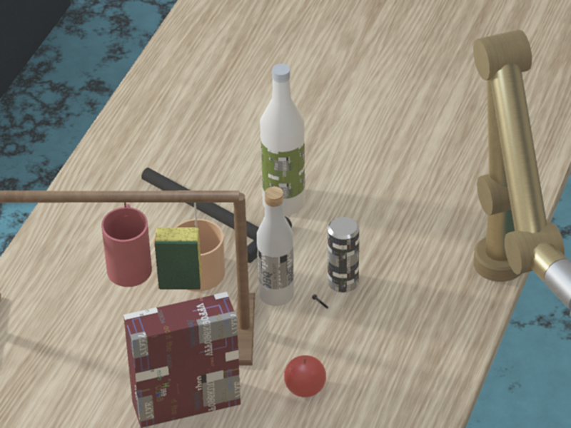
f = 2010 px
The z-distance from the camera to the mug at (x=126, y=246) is 10 ft.
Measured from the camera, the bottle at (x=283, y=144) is 11 ft away.
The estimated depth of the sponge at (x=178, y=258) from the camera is 10 ft.
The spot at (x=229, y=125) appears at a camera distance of 12 ft.
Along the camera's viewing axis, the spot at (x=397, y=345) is 11 ft out.
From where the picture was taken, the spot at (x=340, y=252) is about 11 ft away.
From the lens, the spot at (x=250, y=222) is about 12 ft away.
